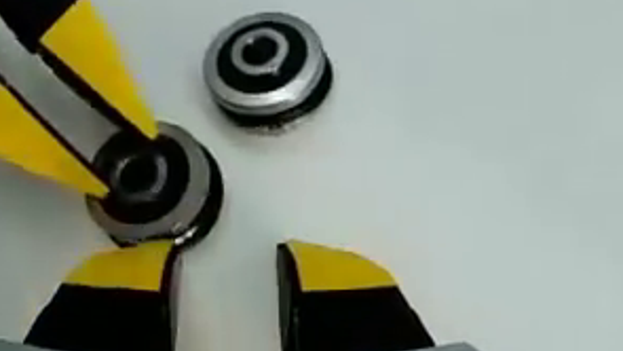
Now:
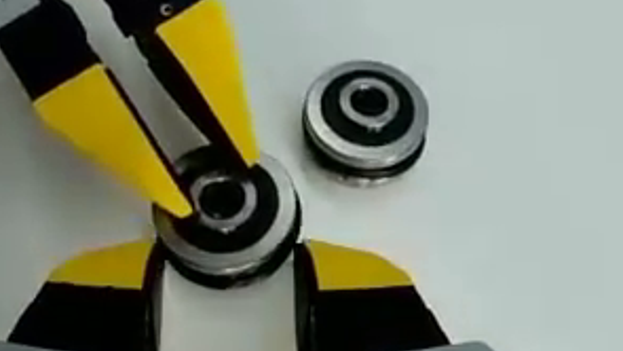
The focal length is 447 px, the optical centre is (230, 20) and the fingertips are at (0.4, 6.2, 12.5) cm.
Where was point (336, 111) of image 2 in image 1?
[231, 68]
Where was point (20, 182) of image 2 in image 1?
out of view
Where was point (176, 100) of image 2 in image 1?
[84, 98]
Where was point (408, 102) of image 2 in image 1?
[299, 41]
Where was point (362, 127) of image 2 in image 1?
[258, 77]
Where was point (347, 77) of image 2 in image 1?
[236, 34]
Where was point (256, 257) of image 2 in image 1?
[182, 220]
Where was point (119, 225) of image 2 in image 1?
[72, 222]
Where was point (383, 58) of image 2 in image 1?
[271, 7]
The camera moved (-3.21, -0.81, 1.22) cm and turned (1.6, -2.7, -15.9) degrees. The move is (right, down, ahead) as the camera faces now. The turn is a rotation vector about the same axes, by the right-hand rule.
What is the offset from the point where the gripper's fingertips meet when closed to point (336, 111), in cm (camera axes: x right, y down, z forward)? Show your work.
Match in image 1: (231, 68)
Lens distortion: small
With the camera's turn undone = (231, 68) rotated by (-1.6, 2.7, 15.9) degrees = (237, 82)
Disparity in x = 237 - 336 = -99 px
Pixels from centre = 237 - 230 = 7 px
Depth = (focal length × move right - pixels from centre × move ahead) / disparity = (447 × (-3.21) - 7 × 1.22) / (-99) = (-1434.87 - 8.54) / (-99) = -1443.41 / (-99) = 14.6 cm
Right of the camera ≈ 3.6 cm
Down from the camera ≈ 3.0 cm
Offset = (right, down, depth) - fingertips = (3.6, 3.0, 14.6) - (0.4, 6.2, 12.5) = (3.2, -3.2, 2.1) cm
Between the fingers? no
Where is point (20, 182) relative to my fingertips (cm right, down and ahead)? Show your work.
Match in image 1: out of view, so can't triangulate
Estimated depth ≈ 14.6 cm
Right of the camera ≈ -7.9 cm
Down from the camera ≈ 6.1 cm
Offset = (right, down, depth) - fingertips = (-7.9, 6.1, 14.6) - (0.4, 6.2, 12.5) = (-8.3, -0.1, 2.1) cm
Between the fingers? no
